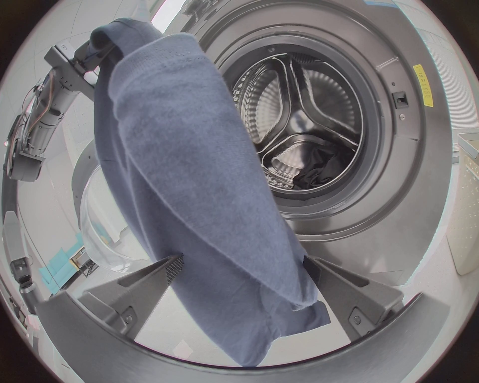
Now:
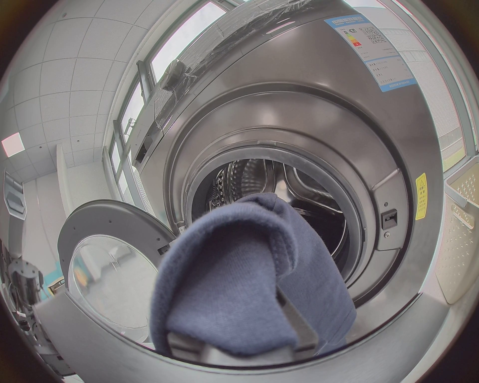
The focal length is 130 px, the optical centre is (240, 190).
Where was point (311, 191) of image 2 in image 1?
[327, 118]
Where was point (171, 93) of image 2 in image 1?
[191, 15]
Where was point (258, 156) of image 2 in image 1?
[274, 41]
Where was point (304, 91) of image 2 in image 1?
out of view
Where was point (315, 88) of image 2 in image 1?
out of view
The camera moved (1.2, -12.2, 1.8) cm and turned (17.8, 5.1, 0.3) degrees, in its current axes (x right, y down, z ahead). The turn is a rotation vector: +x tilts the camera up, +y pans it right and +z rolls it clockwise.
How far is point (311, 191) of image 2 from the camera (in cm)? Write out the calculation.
Same point in image 1: (327, 118)
Lens distortion: too large to triangulate
Depth by eye ≈ 39.1 cm
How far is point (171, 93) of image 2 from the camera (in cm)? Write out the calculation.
Same point in image 1: (191, 15)
Lens distortion: too large to triangulate
Depth by eye ≈ 17.9 cm
